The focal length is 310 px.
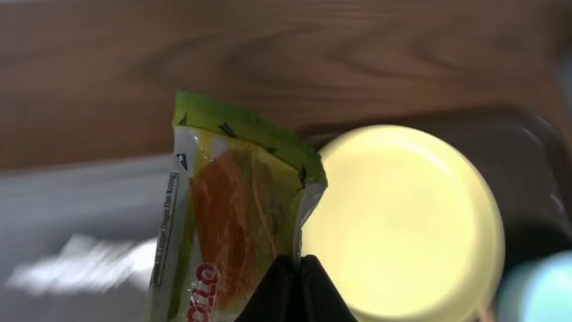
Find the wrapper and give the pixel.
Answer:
[240, 208]

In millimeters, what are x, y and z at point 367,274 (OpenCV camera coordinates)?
(73, 101, 275)

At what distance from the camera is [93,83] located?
30.3cm

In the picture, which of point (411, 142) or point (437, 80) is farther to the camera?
point (437, 80)

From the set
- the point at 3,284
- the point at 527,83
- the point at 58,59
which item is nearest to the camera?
the point at 3,284

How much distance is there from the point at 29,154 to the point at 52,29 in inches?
5.09

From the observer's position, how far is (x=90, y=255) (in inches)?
10.50

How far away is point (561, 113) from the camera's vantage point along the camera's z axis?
0.33m

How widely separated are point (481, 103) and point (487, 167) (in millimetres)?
70

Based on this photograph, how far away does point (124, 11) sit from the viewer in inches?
12.72

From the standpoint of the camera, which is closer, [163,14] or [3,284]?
[3,284]

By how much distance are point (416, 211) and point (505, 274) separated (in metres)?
0.10

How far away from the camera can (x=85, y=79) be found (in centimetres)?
30.4

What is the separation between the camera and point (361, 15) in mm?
339

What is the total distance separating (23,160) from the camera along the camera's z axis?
0.926 feet

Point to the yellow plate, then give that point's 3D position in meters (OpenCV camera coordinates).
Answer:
[406, 226], at (0.113, 0.062, 0.289)

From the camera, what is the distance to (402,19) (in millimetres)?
342

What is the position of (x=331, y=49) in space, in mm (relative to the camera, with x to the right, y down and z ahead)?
(48, -118, 328)

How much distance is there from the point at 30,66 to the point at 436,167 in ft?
1.32
